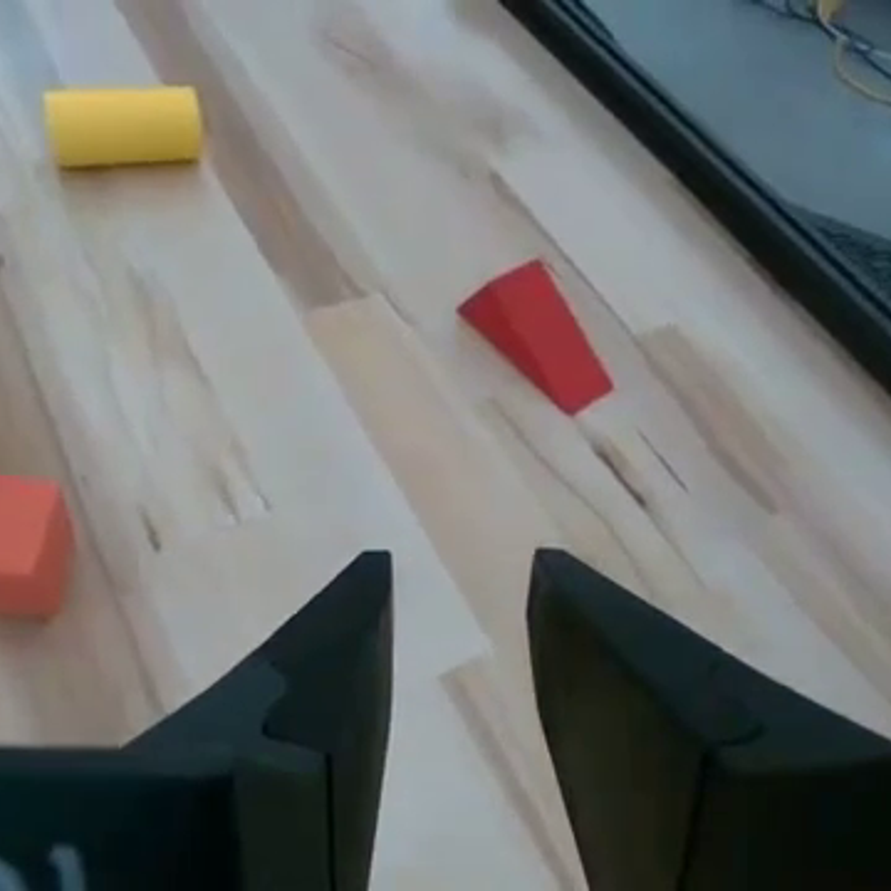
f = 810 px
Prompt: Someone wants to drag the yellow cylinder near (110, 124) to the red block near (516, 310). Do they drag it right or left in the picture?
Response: Right.

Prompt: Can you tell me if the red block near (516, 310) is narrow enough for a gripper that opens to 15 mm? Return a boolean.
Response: False

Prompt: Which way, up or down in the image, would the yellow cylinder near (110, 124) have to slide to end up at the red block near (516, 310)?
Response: Down.

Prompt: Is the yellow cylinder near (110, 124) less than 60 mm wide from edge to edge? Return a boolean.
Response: True

